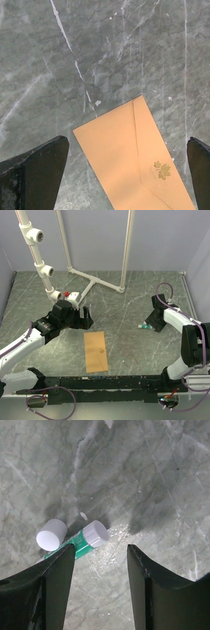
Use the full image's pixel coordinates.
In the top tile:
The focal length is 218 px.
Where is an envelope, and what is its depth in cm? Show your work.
Location: (129, 158)
Edge pixels: (105, 192), (171, 159)
Span in the image = sqrt((171 - 105)**2 + (192 - 159)**2) = 74 px
True span ~ 11.0 cm
Distance = focal length * true span / span in the image = 218 * 11.0 / 74 = 32.4 cm
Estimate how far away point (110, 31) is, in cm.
30.6
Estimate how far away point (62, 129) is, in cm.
27.9
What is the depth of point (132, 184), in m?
0.309
